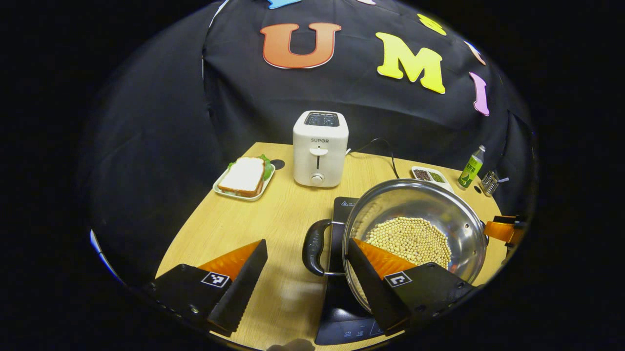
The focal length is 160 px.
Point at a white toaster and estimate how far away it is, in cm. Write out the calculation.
Position in the image: (320, 128)
Opposite edges: (293, 148), (346, 148)
Size in pixels = 346 - 293 = 53 px
Physical size ~ 10.8 cm
Depth = focal length * physical size / size in pixels = 160 * 10.8 / 53 = 32.6 cm
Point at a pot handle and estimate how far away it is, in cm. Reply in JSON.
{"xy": [309, 255], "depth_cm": 13.8}
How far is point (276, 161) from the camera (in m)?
0.47
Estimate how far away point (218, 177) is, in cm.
64.4
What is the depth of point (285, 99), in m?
0.50
